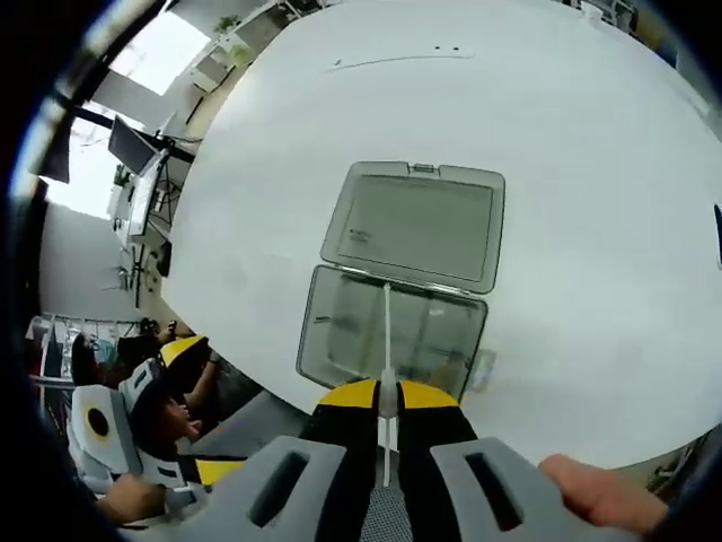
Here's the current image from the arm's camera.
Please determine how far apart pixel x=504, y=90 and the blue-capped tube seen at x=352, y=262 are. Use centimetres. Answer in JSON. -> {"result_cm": null}
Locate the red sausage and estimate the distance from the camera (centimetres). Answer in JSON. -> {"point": null, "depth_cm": null}
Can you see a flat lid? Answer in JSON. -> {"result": true}
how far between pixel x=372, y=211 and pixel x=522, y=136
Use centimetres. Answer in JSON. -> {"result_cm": 20.8}
